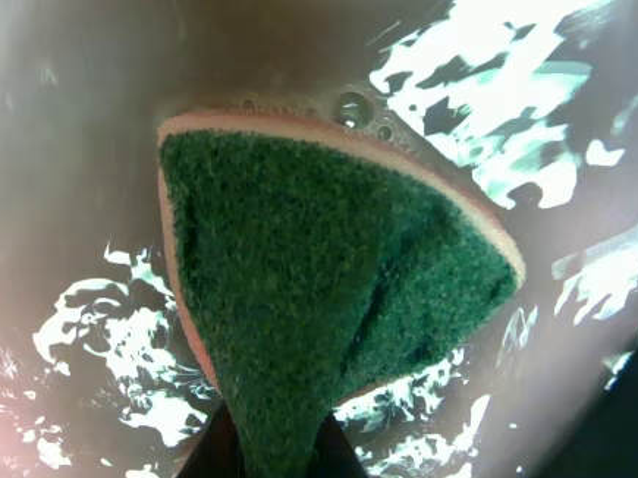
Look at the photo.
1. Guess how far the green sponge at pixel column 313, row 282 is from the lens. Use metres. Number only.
0.079
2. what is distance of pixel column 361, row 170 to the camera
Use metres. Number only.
0.078
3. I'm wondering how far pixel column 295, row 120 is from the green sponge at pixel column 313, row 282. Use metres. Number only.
0.027
